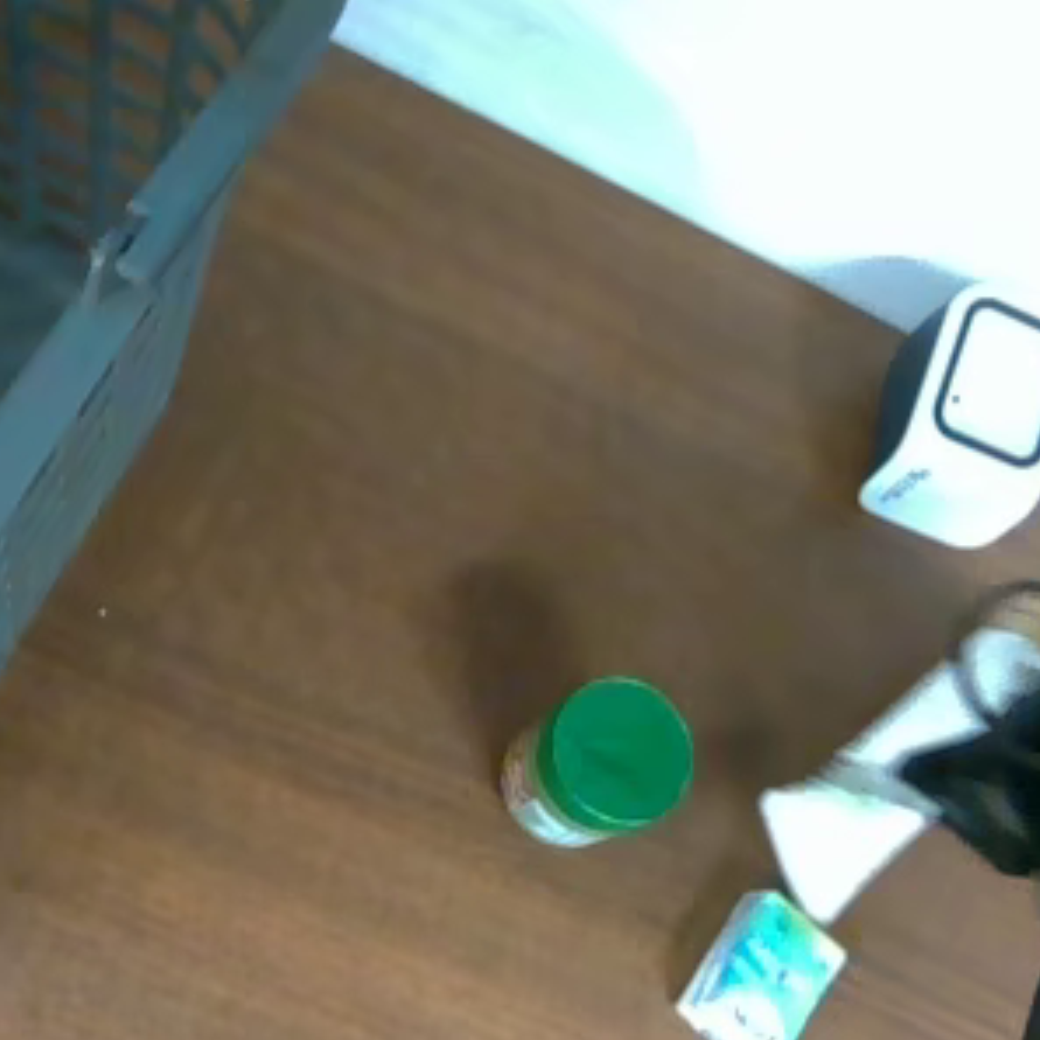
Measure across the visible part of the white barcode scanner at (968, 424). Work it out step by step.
Real span ≈ 14.4 cm
Edge pixels: (938, 537), (1005, 290)
Apparent span = √((1005 − 938)² + (537 − 290)²) = 256 px
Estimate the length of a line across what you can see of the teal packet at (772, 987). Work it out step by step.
Real span ≈ 5.4 cm
Edge pixels: (713, 951), (811, 1012)
Apparent span = √((811 − 713)² + (1012 − 951)²) = 115 px
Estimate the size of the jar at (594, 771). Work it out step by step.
Real span ≈ 9.1 cm
Edge pixels: (524, 825), (676, 711)
Apparent span = √((676 − 524)² + (825 − 711)²) = 190 px
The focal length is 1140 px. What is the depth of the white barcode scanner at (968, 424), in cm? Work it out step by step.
Distance = focal length × real span ÷ apparent span = 1140 × 14.4 ÷ 256 = 64.1 cm
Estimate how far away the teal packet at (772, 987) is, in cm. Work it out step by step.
Distance = focal length × real span ÷ apparent span = 1140 × 5.4 ÷ 115 = 53.5 cm
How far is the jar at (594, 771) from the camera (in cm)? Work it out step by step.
Distance = focal length × real span ÷ apparent span = 1140 × 9.1 ÷ 190 = 54.6 cm
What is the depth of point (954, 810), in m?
0.508
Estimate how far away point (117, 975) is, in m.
0.498
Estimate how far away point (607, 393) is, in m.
0.660
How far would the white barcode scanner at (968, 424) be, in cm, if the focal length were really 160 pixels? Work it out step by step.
Distance = focal length × real span ÷ apparent span = 160 × 14.4 ÷ 256 = 9.0 cm
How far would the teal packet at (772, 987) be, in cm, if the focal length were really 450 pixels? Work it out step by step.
Distance = focal length × real span ÷ apparent span = 450 × 5.4 ÷ 115 = 21.1 cm
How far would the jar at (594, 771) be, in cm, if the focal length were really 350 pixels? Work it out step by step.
Distance = focal length × real span ÷ apparent span = 350 × 9.1 ÷ 190 = 16.8 cm
